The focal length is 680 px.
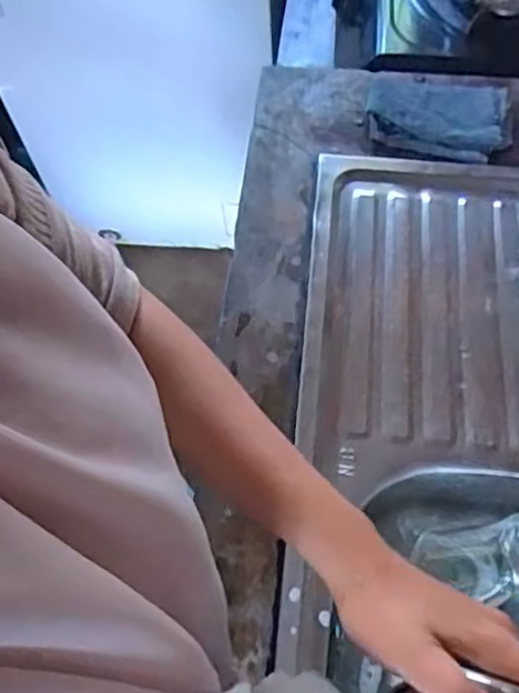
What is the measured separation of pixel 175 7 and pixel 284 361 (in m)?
0.83

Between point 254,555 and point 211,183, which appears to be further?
point 211,183

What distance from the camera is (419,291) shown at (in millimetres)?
679

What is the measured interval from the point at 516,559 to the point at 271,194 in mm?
423

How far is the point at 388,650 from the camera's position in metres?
0.33

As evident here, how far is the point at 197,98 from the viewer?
1373 mm

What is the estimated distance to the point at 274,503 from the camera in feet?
1.23

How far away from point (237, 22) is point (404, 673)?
113.2 cm

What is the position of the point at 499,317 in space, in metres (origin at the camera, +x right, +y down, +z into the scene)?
(0.244, -0.030, 0.693)

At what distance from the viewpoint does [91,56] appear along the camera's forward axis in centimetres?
131.6

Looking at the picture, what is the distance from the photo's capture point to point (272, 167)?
0.75 m

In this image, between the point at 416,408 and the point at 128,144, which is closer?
the point at 416,408

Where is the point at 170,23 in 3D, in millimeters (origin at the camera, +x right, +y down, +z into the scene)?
(-163, -588, 1218)

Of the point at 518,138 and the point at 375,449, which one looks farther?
the point at 518,138

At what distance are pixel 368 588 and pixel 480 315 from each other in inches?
15.51

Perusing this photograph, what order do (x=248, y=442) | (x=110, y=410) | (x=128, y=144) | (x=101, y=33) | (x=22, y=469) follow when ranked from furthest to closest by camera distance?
1. (x=128, y=144)
2. (x=101, y=33)
3. (x=248, y=442)
4. (x=110, y=410)
5. (x=22, y=469)

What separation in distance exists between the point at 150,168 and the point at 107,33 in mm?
354

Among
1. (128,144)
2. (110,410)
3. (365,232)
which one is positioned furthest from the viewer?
(128,144)

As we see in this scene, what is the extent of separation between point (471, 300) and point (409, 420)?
15.2 cm

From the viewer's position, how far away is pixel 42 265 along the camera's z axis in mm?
256

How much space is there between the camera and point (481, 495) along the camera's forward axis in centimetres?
62.9

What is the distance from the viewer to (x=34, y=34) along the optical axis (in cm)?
127.9

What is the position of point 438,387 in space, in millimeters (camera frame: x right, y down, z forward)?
(164, 36, 624)
